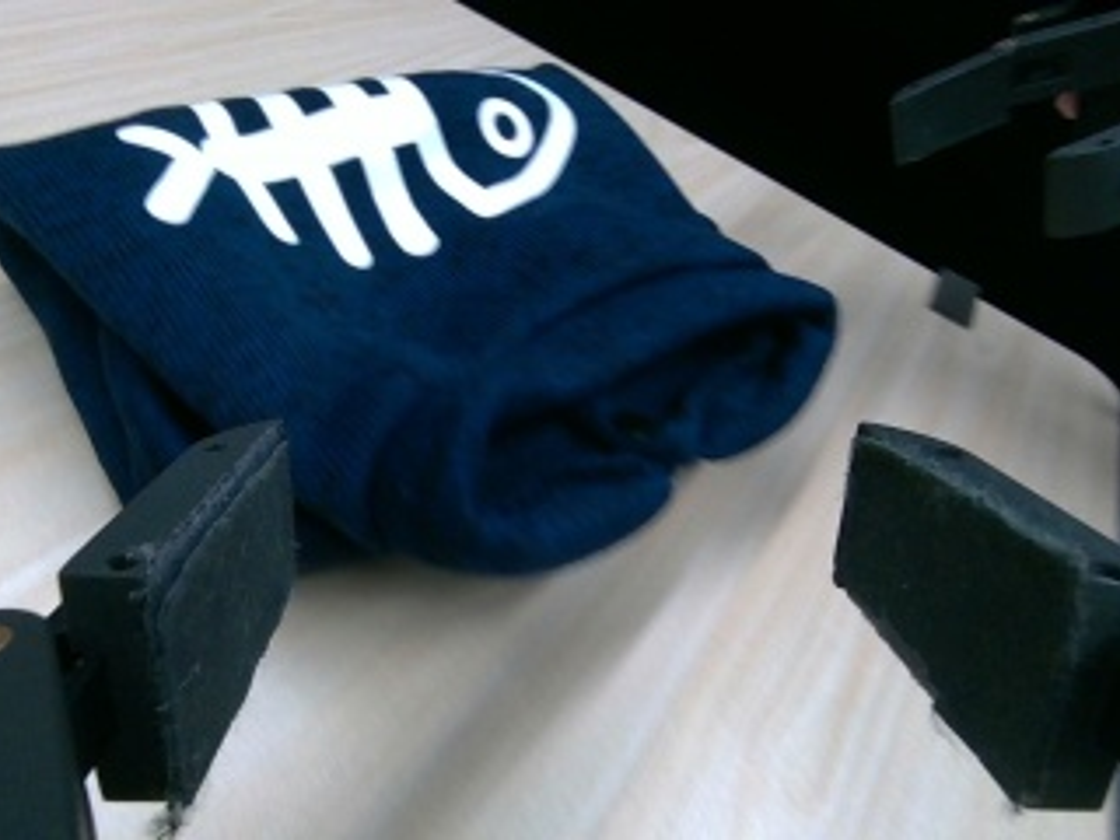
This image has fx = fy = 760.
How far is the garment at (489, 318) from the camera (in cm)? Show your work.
True size ~ 19.1 cm
Edge pixels: (64, 379), (785, 276)
Size in pixels = sqrt((785 - 64)**2 + (379 - 276)**2) = 728 px
Distance = focal length * true size / size in pixels = 760 * 19.1 / 728 = 19.9 cm
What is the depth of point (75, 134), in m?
0.183
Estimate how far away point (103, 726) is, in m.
0.063
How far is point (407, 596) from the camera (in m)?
0.179
